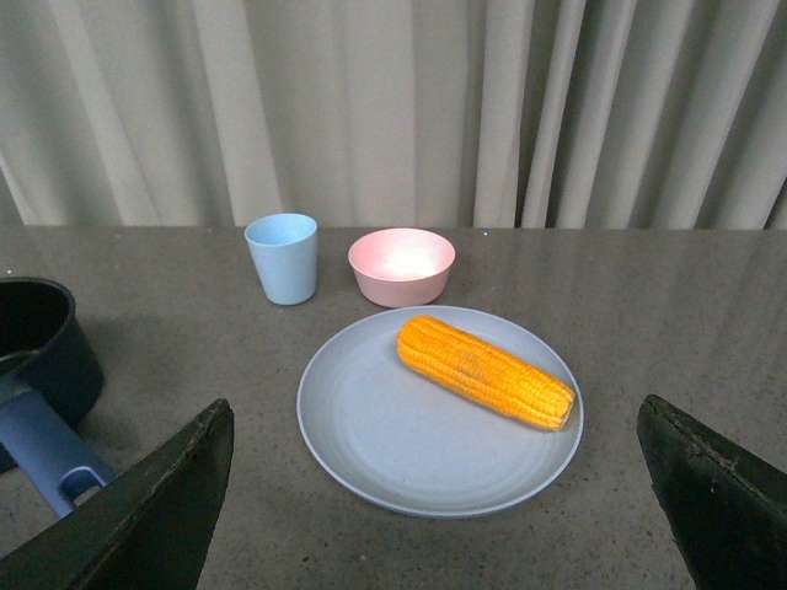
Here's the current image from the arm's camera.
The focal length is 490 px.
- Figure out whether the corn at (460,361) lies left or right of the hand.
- I'd say right.
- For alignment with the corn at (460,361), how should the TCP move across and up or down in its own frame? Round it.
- You'd move 2 in to the right and 7 in down.
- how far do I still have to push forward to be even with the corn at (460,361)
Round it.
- 10 in or so.
